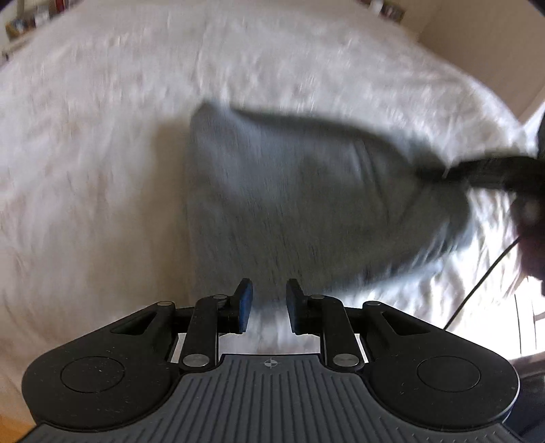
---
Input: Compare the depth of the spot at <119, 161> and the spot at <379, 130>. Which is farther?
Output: the spot at <379, 130>
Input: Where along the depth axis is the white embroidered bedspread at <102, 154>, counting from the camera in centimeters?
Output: approximately 25.3 cm
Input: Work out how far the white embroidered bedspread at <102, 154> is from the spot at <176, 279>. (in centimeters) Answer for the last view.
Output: approximately 19.1 cm
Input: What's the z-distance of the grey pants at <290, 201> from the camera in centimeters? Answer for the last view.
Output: approximately 24.4 cm
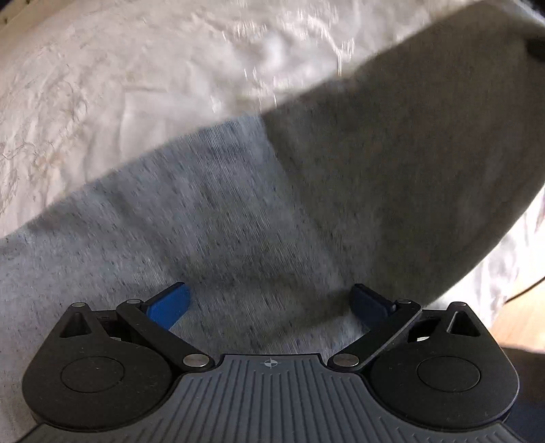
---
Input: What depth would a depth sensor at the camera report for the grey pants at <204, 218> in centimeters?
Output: approximately 13.7 cm
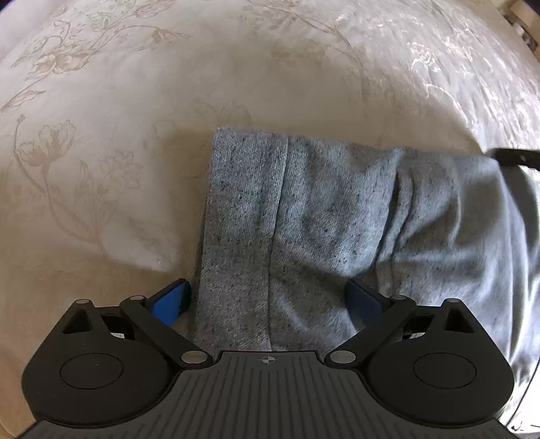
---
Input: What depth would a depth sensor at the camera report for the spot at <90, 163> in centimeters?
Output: approximately 13.9 cm
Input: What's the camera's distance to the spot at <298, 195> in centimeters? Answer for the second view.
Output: approximately 14.5 cm
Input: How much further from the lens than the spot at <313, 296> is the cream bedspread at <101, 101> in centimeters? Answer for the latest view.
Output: approximately 2.3 cm
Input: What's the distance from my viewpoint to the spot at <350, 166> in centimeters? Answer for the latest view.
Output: approximately 13.4 cm
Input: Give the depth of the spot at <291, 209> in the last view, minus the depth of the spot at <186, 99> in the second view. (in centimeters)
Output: -4.5 cm
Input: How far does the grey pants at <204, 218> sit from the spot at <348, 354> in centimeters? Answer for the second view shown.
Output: approximately 10.3 cm
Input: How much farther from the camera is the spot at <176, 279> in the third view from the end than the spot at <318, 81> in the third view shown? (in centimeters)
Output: 4.1 cm
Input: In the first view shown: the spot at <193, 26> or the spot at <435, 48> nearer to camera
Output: the spot at <193, 26>
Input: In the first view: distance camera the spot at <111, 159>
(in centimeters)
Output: approximately 25.3 cm
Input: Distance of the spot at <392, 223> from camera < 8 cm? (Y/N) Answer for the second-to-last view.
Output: N
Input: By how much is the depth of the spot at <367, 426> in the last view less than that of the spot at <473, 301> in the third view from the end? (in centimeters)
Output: 22.2 cm
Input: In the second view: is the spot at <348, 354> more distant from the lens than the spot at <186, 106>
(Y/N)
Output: N
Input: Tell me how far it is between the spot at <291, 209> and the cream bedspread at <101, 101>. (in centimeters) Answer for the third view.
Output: approximately 17.7 cm
